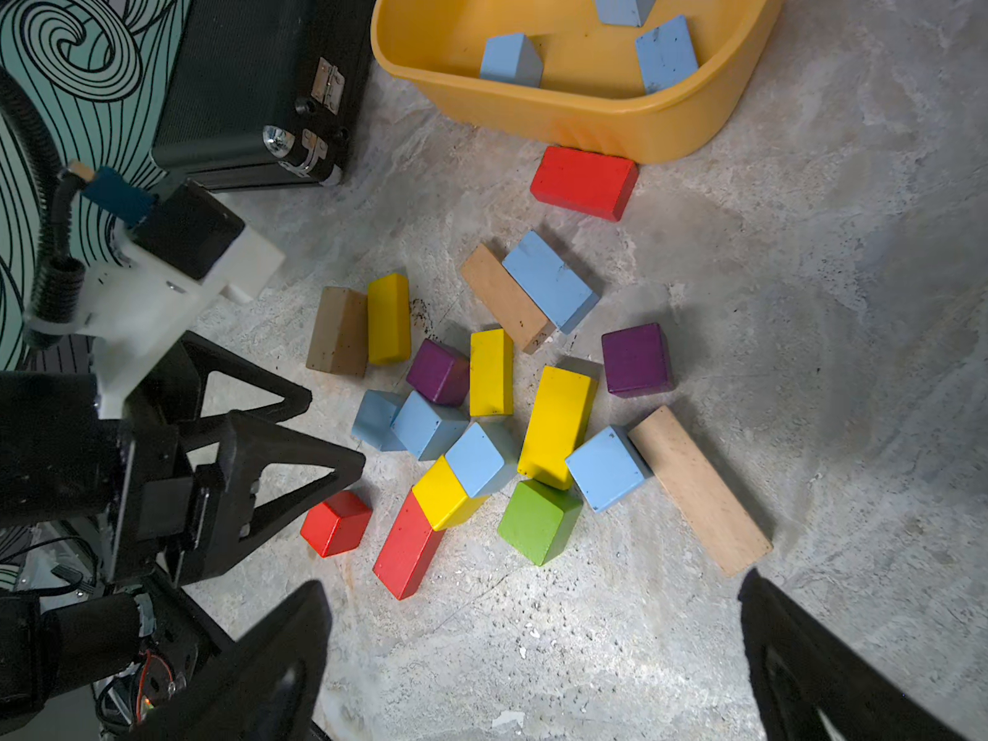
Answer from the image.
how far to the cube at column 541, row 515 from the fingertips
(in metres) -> 0.121 metres
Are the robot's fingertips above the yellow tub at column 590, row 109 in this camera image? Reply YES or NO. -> NO
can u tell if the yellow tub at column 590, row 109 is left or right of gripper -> right
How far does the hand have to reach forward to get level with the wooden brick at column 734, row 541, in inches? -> 2.9 inches
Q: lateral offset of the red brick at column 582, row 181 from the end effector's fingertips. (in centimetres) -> 3.2 centimetres right
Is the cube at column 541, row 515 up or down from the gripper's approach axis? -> down
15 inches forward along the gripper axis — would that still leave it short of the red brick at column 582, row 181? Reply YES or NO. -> NO
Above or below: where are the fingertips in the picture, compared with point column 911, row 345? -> below
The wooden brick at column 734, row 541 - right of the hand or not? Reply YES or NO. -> YES
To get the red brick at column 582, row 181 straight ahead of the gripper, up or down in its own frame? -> up
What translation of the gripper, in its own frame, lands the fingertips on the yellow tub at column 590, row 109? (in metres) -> 0.029 metres right, 0.101 metres up, 0.162 metres forward
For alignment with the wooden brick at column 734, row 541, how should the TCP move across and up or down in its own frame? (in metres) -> 0.094 metres right, 0.063 metres down
